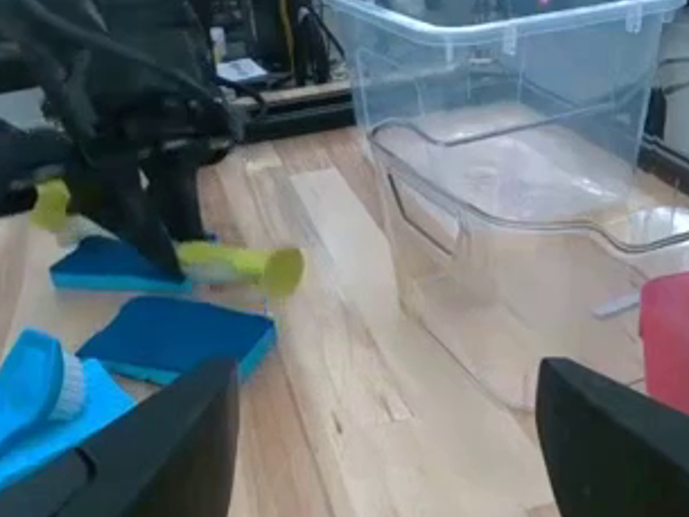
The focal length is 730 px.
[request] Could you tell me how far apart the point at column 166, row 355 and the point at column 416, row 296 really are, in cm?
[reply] 14.6
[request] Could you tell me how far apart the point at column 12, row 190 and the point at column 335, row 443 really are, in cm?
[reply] 26.1
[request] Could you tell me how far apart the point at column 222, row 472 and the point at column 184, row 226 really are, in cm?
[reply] 40.3
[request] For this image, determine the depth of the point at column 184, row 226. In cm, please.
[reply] 48.4
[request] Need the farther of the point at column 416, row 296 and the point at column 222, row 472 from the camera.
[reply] point at column 416, row 296
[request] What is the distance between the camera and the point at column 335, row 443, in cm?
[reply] 34.5
